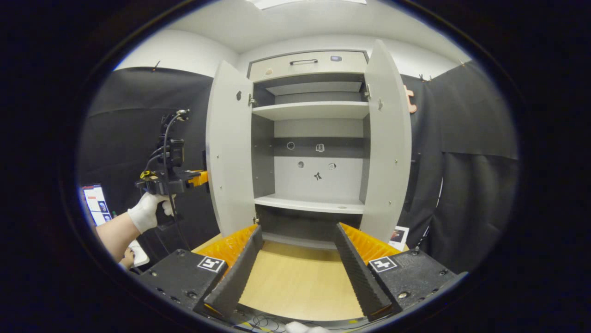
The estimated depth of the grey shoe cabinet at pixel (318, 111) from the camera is twenty-three inches.
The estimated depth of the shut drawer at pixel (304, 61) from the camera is eighteen inches.
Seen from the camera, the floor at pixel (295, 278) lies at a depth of twenty inches.
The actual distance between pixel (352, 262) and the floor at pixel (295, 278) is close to twenty-six inches.
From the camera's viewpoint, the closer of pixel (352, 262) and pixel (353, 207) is pixel (352, 262).
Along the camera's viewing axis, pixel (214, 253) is three inches out.
